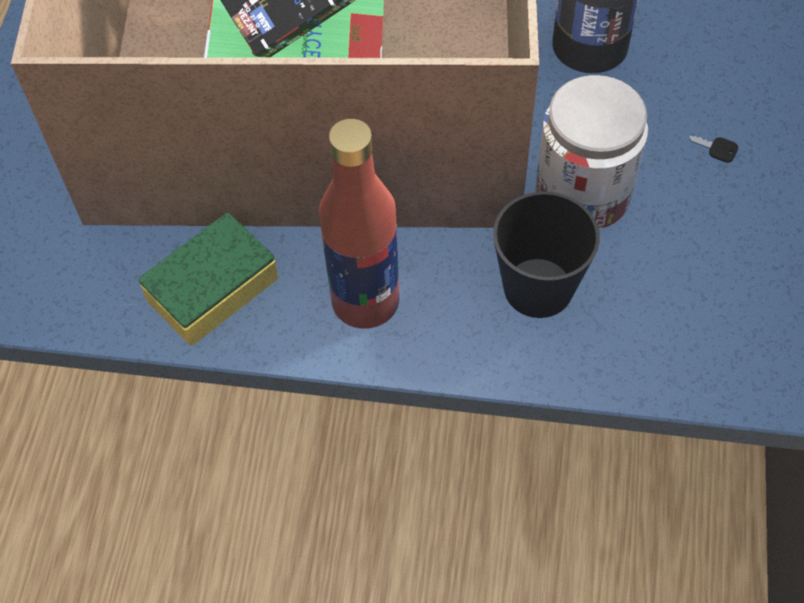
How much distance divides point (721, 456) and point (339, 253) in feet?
3.331

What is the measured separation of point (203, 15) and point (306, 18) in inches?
9.41

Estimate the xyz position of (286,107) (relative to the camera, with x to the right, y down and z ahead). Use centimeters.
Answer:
(-9.2, -15.3, 95.7)

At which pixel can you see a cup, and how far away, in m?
(543, 249), 1.065 m

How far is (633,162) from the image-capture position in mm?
1018

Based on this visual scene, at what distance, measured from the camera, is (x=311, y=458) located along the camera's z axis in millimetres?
1793

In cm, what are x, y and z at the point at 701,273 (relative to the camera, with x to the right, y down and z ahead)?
(26.5, -2.5, 106.9)

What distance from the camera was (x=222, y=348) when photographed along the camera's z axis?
1041 mm

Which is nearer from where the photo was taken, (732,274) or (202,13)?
(732,274)

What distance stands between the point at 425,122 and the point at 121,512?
1001mm

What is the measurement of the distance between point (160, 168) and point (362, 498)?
2.770 feet

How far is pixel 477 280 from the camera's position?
1.070 metres

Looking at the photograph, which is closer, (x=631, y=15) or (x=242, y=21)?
(x=242, y=21)

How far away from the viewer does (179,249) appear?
1.047m

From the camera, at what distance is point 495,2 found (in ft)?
4.046

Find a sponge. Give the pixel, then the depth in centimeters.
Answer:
[208, 278], 103.2 centimeters

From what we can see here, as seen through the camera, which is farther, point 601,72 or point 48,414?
point 48,414

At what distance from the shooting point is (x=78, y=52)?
1.069 metres

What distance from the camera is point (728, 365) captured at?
1023 mm
